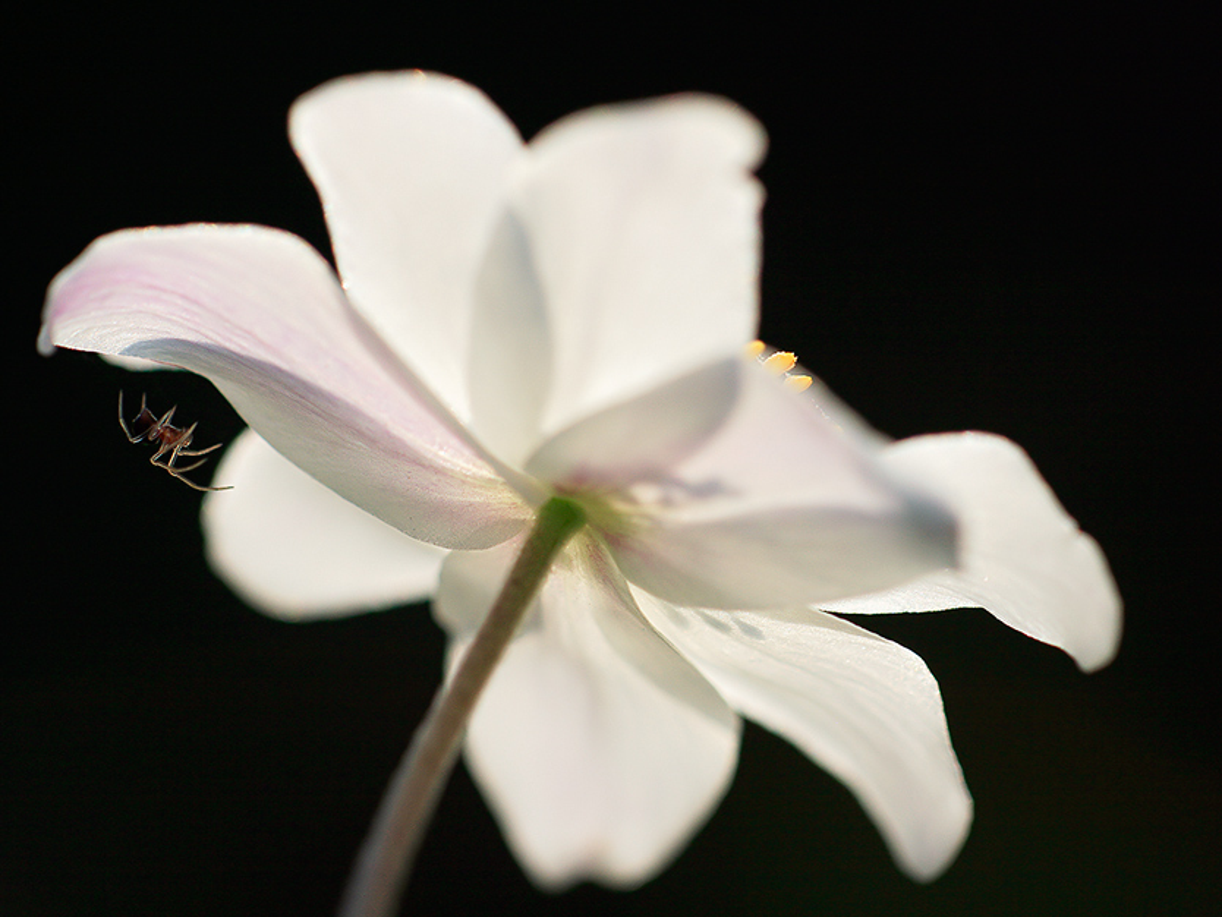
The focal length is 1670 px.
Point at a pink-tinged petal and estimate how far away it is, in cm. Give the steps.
Location: (286, 366)
Opposite edges: (93, 243), (519, 525)
Span in the image = √((519 - 93)² + (525 - 243)²) = 511 px
True span ≈ 1.9 cm
Depth = focal length · true span / span in the image = 1670 · 1.9 / 511 = 6.2 cm
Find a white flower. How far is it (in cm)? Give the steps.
Location: (604, 418)
Opposite edges: (113, 235), (970, 806)
Span in the image = √((970 - 113)² + (806 - 235)²) = 1030 px
True span ≈ 3.7 cm
Depth = focal length · true span / span in the image = 1670 · 3.7 / 1030 = 6.0 cm
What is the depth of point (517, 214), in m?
0.06
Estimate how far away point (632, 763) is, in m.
0.06
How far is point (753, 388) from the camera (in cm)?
5.5
